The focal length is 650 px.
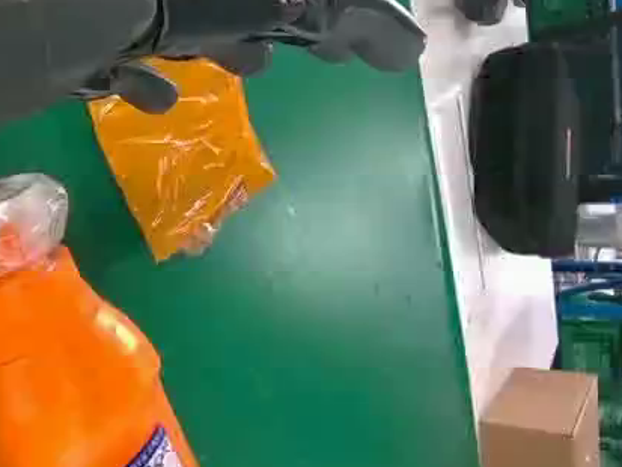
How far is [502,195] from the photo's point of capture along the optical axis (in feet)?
2.68

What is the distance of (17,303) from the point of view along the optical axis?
0.743 ft

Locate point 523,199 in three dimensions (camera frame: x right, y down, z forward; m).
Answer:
(0.260, -0.042, 0.808)

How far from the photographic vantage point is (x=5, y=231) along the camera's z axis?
225 millimetres

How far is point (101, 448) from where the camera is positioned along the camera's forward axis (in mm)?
241

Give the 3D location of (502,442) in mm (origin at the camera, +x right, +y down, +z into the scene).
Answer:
(244, 268, 844)

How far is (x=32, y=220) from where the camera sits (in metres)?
0.23

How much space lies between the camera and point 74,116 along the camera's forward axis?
0.30m

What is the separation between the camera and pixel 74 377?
0.24 m

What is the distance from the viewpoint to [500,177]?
81.4cm

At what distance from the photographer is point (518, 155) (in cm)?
80.6

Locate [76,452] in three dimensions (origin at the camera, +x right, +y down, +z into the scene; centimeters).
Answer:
(-8.7, 8.1, 23.4)
